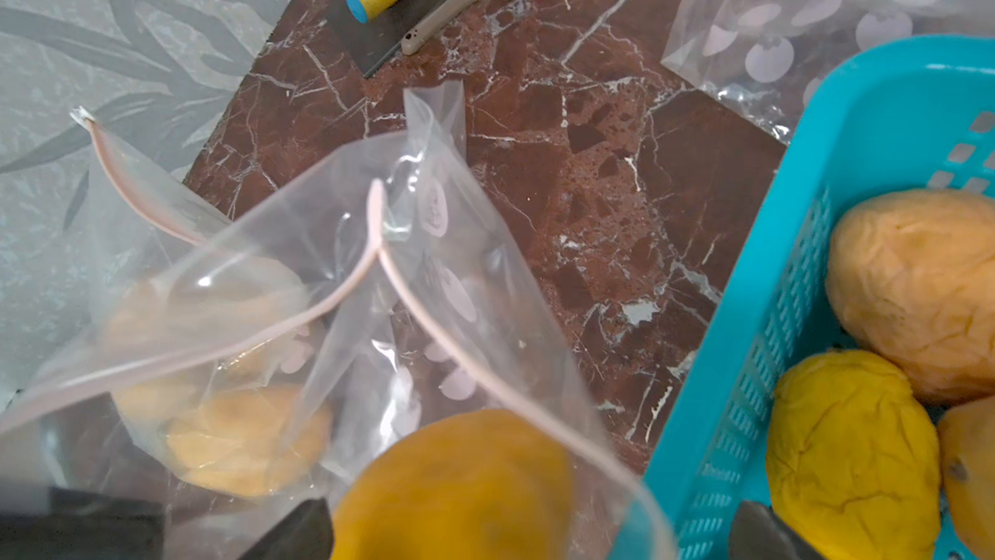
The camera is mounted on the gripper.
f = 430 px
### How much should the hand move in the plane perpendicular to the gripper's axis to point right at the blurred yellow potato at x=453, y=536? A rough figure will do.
You point straight at the blurred yellow potato at x=453, y=536 after moving 18 mm to the left and 8 mm down.

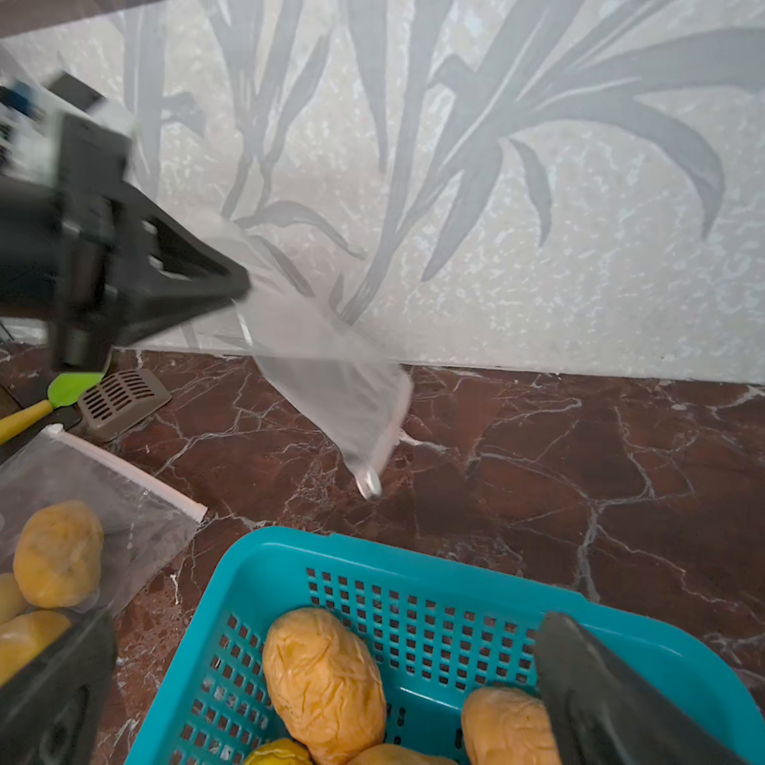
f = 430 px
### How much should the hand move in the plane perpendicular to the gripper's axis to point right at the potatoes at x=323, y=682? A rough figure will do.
You point straight at the potatoes at x=323, y=682 after moving 0 mm to the left and 163 mm down.

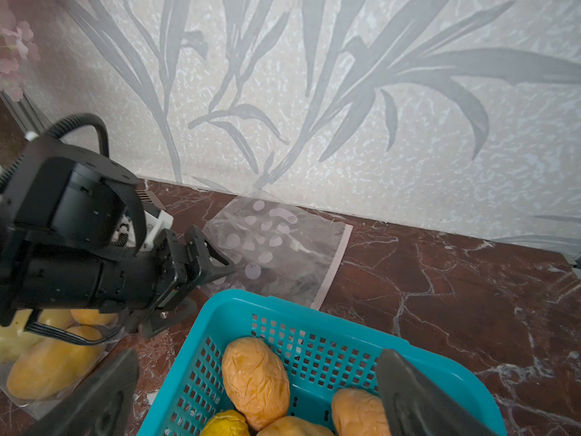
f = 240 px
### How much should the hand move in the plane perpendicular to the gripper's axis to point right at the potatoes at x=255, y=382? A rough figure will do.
You point straight at the potatoes at x=255, y=382 after moving 2 mm to the left and 157 mm down.

